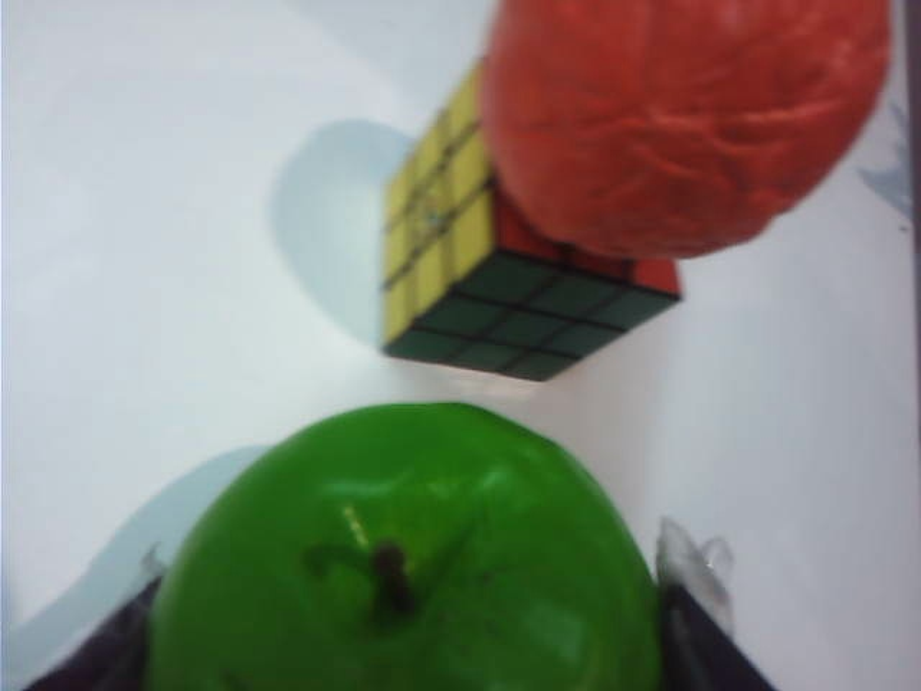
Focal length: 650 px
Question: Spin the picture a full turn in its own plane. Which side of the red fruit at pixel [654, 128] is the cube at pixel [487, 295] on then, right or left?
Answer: Left

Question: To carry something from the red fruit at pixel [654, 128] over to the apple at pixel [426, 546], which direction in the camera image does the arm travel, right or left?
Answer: Left

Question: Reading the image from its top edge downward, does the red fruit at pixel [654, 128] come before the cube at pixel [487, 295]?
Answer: Yes

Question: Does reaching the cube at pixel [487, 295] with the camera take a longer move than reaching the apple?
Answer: Yes

